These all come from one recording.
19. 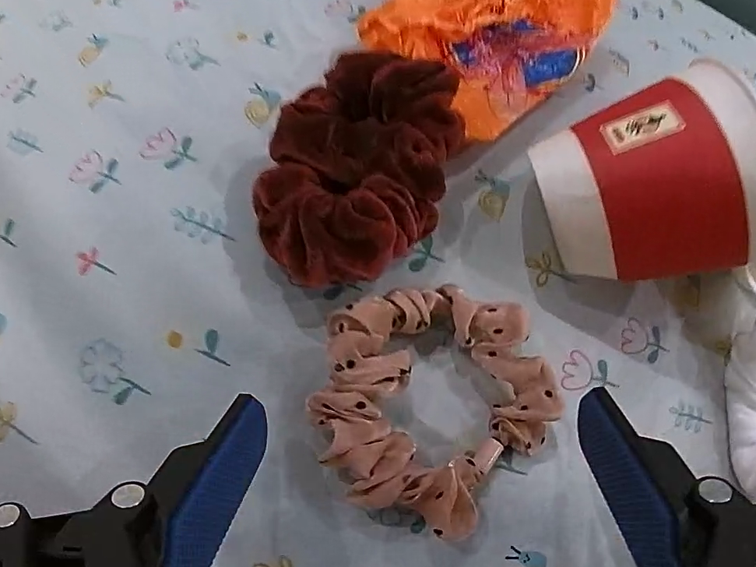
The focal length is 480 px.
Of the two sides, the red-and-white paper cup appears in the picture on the right.
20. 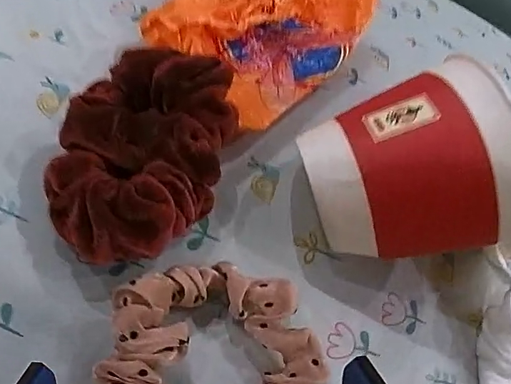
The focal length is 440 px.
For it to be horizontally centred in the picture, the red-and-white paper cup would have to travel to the left.
